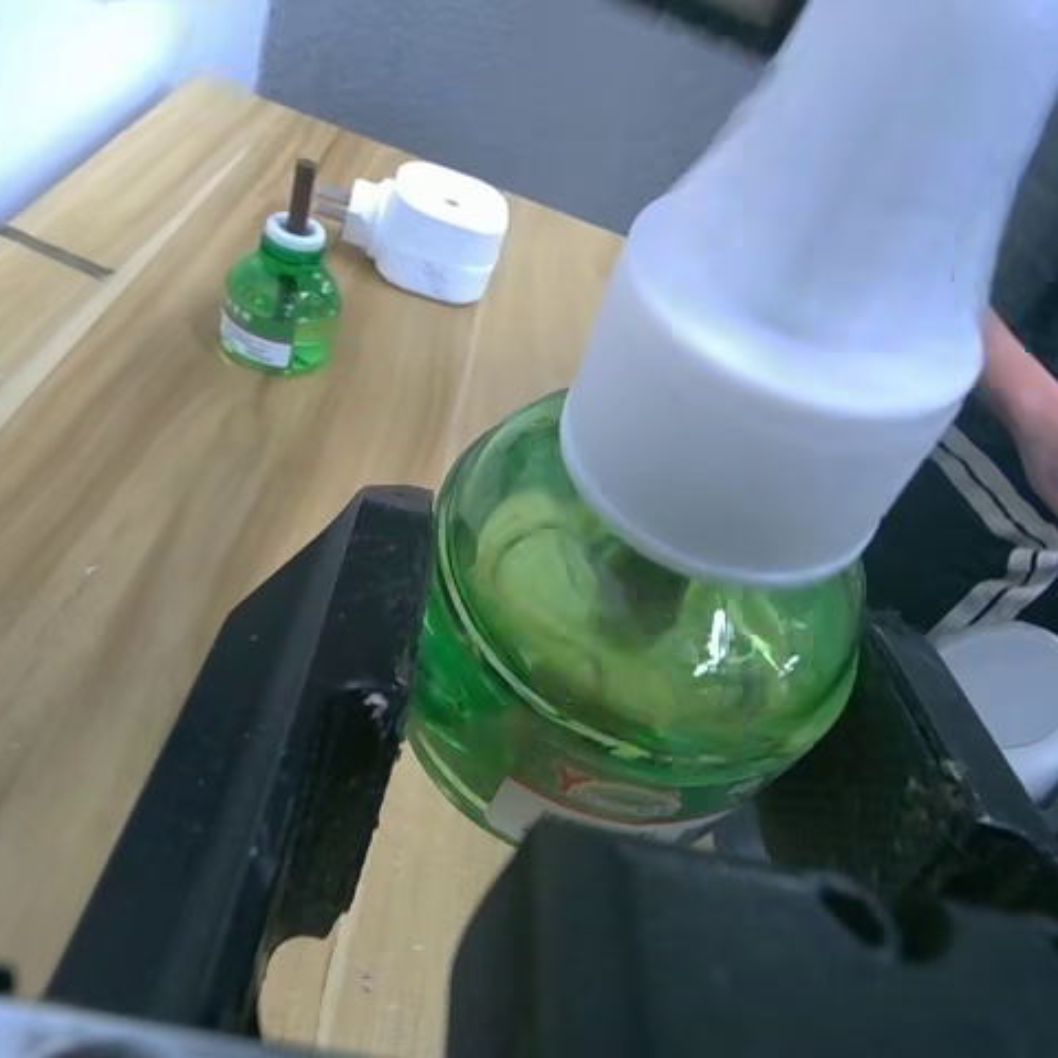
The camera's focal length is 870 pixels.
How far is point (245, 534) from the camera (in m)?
0.30
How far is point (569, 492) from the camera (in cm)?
6.5
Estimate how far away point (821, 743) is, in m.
0.08
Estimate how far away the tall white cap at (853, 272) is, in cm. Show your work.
Real size ≈ 2.3 cm
Endpoints: (653, 200), (985, 320)
Size in pixels = √((985 − 653)² + (320 − 200)²) = 353 px
Depth = focal length × real size / size in pixels = 870 × 2.3 / 353 = 5.7 cm
